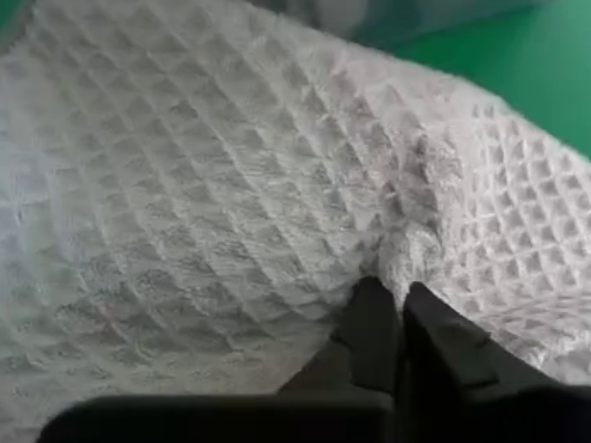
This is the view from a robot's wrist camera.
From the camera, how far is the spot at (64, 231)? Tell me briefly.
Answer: Estimated at 0.115 m.
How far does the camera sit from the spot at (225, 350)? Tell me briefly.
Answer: I'd estimate 0.114 m.
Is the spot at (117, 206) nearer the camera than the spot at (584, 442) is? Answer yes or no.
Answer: no
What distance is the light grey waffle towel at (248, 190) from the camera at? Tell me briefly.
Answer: Somewhere near 0.117 m.
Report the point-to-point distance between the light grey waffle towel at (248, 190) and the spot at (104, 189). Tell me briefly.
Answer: roughly 0.035 m
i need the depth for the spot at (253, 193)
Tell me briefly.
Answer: Depth: 0.117 m.
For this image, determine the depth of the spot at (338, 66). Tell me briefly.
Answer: It's about 0.127 m away.
